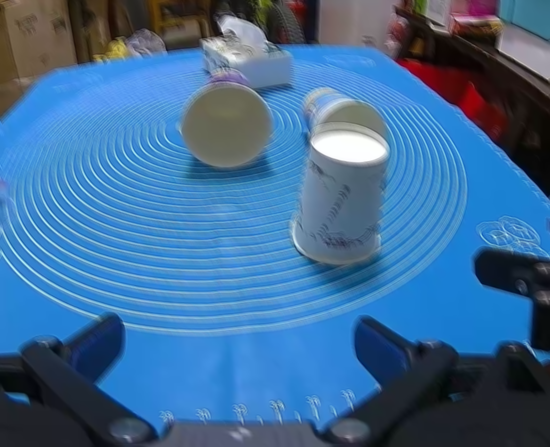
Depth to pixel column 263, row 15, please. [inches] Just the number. 43.4
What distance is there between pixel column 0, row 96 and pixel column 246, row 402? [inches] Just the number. 46.5
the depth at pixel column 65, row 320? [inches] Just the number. 8.3
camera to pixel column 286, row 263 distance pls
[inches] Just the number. 10.2
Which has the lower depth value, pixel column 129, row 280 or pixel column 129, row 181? pixel column 129, row 280
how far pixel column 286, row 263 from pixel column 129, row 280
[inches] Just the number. 4.3
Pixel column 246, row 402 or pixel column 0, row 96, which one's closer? pixel column 246, row 402
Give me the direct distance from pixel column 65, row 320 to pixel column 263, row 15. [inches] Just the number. 45.9
